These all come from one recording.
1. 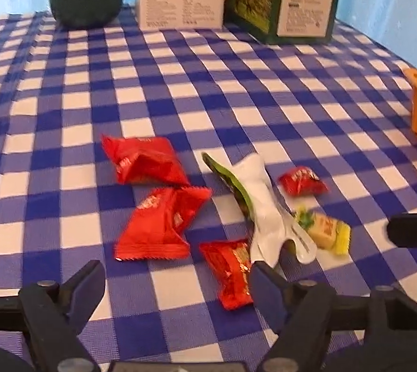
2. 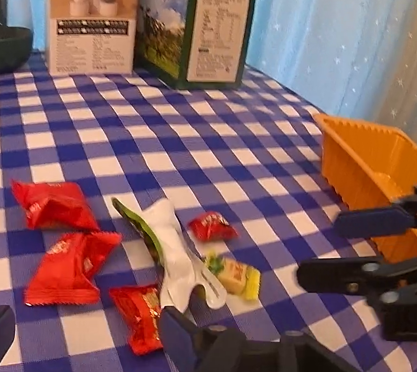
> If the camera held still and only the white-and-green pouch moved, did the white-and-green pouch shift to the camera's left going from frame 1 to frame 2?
Yes
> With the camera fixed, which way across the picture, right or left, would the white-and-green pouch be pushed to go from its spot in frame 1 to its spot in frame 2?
Left
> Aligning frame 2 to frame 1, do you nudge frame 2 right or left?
Right
